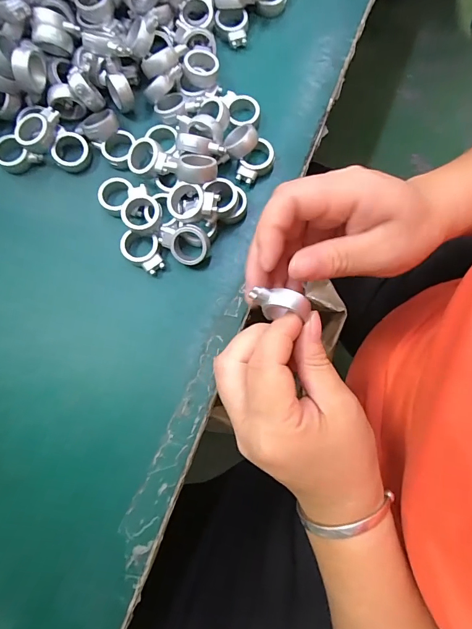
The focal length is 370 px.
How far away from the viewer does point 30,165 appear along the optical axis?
273mm

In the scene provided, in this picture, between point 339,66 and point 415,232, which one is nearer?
point 415,232

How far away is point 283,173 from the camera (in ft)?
0.89

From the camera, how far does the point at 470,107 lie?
1060 millimetres

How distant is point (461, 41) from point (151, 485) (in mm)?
1400

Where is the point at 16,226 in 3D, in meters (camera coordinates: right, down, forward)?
(-0.157, -0.063, 0.263)

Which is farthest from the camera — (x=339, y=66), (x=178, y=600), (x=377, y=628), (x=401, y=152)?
(x=401, y=152)

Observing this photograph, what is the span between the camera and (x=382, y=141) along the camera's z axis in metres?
1.10

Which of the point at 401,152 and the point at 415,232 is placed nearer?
the point at 415,232

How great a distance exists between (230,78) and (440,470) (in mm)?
298

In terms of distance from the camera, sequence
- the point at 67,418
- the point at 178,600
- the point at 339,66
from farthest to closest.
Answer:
the point at 178,600 → the point at 339,66 → the point at 67,418

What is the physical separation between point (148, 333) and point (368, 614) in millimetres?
200

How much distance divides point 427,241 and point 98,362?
0.720 feet

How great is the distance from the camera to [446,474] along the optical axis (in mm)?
177

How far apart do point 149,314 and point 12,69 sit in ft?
0.62

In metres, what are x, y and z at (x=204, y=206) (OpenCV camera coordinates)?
(-0.020, -0.070, 0.236)

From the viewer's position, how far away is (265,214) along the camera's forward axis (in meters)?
0.19

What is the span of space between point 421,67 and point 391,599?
4.296 feet

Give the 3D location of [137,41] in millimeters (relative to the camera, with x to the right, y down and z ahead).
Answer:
(-70, -194, 260)

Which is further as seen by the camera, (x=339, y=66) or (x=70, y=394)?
(x=339, y=66)

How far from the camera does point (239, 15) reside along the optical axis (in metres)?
0.29

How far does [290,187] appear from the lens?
192 millimetres

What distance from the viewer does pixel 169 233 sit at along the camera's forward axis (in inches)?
9.65
